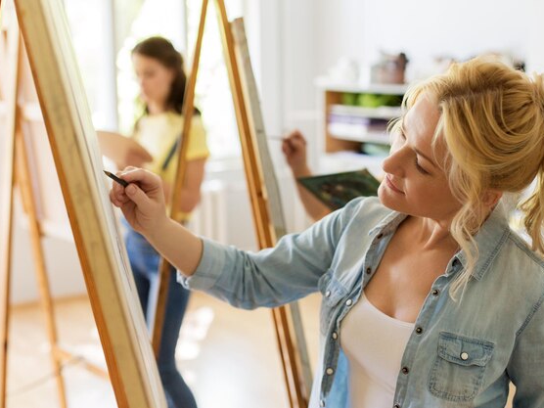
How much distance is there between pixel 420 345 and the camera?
3.82ft

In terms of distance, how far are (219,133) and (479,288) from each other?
4.05 m

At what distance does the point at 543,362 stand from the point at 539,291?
10cm

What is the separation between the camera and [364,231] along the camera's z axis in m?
1.34

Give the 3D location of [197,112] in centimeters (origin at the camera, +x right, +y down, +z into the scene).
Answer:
(-23, -28, 251)

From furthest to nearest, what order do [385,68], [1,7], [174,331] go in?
[385,68], [174,331], [1,7]

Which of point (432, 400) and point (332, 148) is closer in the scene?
point (432, 400)

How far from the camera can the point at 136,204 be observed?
1.22 m

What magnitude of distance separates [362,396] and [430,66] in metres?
3.26

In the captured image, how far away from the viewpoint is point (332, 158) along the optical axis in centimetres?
464

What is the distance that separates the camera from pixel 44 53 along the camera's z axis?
2.25 feet

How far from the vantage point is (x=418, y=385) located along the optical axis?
117cm

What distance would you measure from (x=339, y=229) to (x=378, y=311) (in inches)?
7.6

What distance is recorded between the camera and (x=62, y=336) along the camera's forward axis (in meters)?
3.93

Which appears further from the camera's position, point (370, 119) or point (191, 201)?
point (370, 119)

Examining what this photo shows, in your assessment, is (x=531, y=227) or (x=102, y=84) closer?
(x=531, y=227)

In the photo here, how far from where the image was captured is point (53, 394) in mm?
3259

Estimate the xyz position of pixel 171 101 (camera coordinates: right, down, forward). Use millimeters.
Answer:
(-326, -334, 2635)

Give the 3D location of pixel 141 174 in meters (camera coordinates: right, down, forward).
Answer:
(-0.19, -0.04, 1.20)

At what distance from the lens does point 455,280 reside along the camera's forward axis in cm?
118

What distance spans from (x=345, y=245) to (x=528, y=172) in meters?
0.33

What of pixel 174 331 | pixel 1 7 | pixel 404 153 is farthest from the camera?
pixel 174 331

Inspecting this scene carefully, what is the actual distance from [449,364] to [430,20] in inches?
138
